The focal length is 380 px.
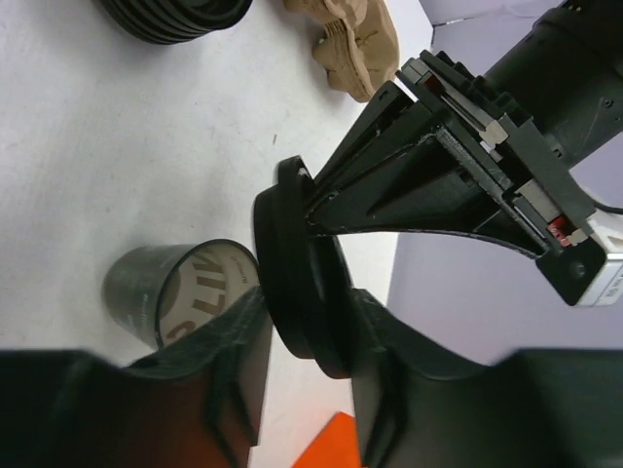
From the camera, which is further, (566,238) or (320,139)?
(320,139)

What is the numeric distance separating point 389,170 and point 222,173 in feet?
0.762

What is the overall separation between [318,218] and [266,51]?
0.286 meters

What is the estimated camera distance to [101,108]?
0.879 feet

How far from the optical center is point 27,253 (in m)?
0.239

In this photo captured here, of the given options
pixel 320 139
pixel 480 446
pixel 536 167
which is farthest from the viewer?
pixel 320 139

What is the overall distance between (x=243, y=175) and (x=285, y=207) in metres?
0.265

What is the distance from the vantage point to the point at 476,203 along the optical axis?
0.175m

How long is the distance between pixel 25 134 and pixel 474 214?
26.3cm

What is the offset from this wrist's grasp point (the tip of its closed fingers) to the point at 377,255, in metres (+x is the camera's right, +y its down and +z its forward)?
(0.114, 0.019, 0.480)

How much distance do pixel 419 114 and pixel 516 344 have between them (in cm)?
53.0

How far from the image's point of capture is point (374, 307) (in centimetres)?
11.6

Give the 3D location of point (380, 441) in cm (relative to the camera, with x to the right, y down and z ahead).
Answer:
(1.5, 4.5, 8.2)

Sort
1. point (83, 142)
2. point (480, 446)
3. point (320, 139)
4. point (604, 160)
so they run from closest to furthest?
point (480, 446), point (83, 142), point (320, 139), point (604, 160)

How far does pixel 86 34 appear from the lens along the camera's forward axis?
256mm

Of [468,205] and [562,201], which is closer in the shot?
[562,201]

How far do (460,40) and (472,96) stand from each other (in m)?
0.714

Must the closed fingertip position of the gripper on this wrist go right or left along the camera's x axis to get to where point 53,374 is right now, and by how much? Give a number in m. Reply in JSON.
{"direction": "left", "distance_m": 0.018}

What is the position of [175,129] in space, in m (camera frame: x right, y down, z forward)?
(-0.111, -0.086, 0.317)

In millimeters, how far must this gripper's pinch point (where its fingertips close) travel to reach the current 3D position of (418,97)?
88

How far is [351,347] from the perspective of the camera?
0.422 ft

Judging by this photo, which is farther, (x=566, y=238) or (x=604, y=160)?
(x=604, y=160)

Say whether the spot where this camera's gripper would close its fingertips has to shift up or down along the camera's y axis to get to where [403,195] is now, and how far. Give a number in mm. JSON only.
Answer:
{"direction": "up", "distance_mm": 35}

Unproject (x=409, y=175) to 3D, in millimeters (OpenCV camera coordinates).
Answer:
(43, -25, 166)

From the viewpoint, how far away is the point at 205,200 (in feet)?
1.139

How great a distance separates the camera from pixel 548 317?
1.781 feet

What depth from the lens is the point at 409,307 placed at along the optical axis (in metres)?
0.669
